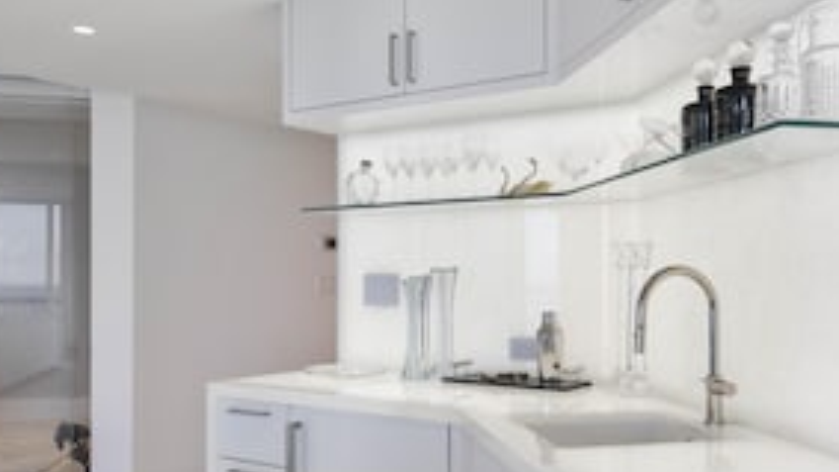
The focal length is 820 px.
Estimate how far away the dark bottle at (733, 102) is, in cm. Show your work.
Endpoints: (736, 64), (736, 136)
Real size ≈ 14.9 cm
Apparent size = 136 − 64 = 72 px
Distance from the camera = focal length × real size / apparent size = 820 × 14.9 / 72 = 169.7 cm
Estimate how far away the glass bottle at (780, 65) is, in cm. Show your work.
Endpoints: (775, 23), (780, 120)
Real size ≈ 19.7 cm
Apparent size = √((780 − 775)² + (120 − 23)²) = 97 px
Distance from the camera = focal length × real size / apparent size = 820 × 19.7 / 97 = 166.5 cm
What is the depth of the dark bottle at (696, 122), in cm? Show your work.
Endpoints: (697, 85), (696, 150)
Real size ≈ 14.5 cm
Apparent size = √((697 − 696)² + (150 − 85)²) = 65 px
Distance from the camera = focal length × real size / apparent size = 820 × 14.5 / 65 = 182.9 cm
